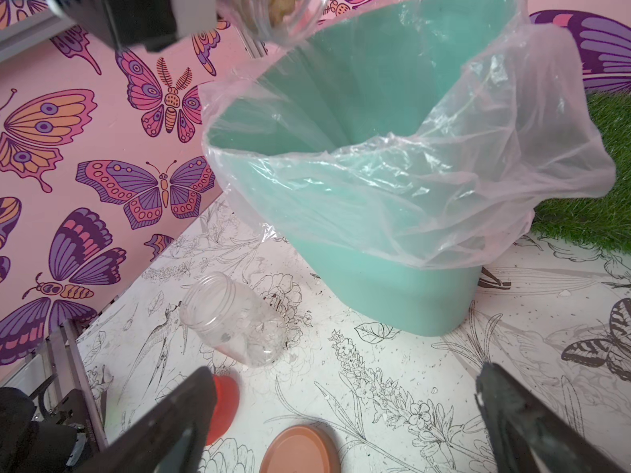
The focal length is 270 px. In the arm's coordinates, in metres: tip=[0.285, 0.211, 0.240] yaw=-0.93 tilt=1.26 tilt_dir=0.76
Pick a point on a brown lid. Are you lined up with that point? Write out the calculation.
Brown lid: at (303, 450)
Going straight down, the gripper lands at: (432, 464)
Gap right in the image: about -0.125 m
Gap up in the image: about 0.011 m
Image right, in the arm's axes = (cos(yaw), sin(yaw)) = (cos(-0.93), sin(-0.93)) = (0.598, -0.802)
Image up, in the arm's axes = (-sin(yaw), cos(yaw)) = (0.802, 0.598)
Move = gap right * image right + gap up * image up = -0.125 * (0.598, -0.802) + 0.011 * (0.802, 0.598) = (-0.066, 0.107) m
New position = tip + move = (0.285, 0.211) + (-0.066, 0.107) = (0.219, 0.318) m
Distance to move = sqrt((-0.066)^2 + 0.107^2) = 0.126 m
Lined up (within 0.02 m)? 0.126 >= 0.02, so no
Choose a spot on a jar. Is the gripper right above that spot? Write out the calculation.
Jar: at (236, 323)
Going straight down, the gripper lands at: (432, 464)
Gap right in the image: about -0.179 m
Gap up in the image: about 0.108 m
Image right, in the arm's axes = (cos(yaw), sin(yaw)) = (cos(-0.93), sin(-0.93)) = (0.598, -0.802)
Image up, in the arm's axes = (-sin(yaw), cos(yaw)) = (0.802, 0.598)
Move = gap right * image right + gap up * image up = -0.179 * (0.598, -0.802) + 0.108 * (0.802, 0.598) = (-0.020, 0.208) m
New position = tip + move = (0.285, 0.211) + (-0.020, 0.208) = (0.265, 0.419) m
Distance to move = sqrt((-0.020)^2 + 0.208^2) = 0.209 m
Lined up (within 0.02 m)? 0.209 >= 0.02, so no
